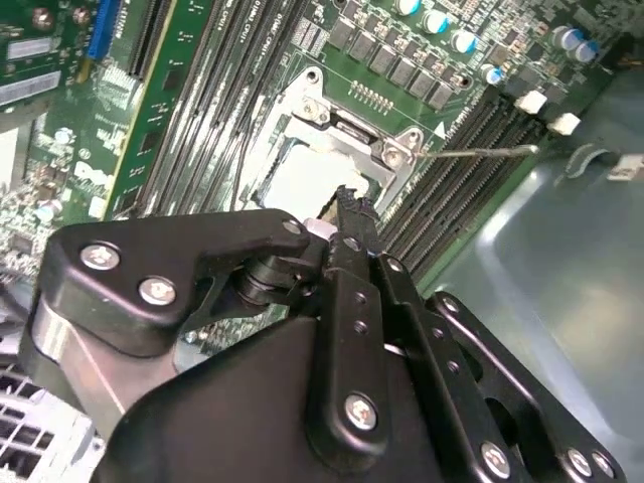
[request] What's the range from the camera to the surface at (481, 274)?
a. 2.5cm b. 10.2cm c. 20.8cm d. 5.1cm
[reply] c
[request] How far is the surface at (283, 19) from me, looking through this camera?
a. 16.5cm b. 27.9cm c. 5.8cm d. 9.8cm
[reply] a
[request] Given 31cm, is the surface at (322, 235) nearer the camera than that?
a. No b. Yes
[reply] b
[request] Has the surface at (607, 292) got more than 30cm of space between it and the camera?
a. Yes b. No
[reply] b
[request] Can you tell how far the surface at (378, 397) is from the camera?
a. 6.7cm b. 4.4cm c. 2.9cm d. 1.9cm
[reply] a
